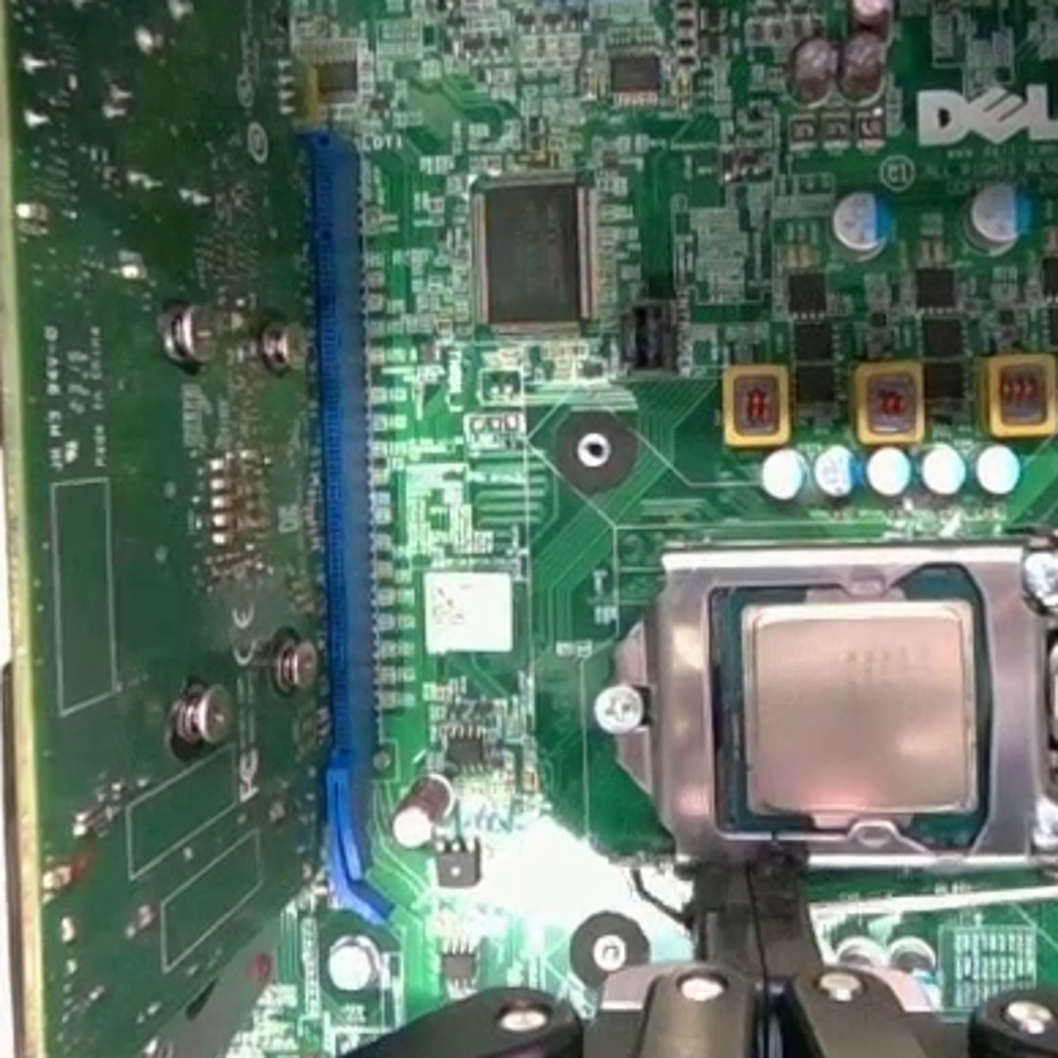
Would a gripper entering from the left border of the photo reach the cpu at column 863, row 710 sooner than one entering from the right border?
no
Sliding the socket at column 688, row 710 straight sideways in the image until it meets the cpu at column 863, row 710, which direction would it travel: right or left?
right
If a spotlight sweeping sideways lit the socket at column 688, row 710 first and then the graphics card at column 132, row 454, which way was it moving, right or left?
left
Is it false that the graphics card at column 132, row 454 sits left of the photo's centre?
no
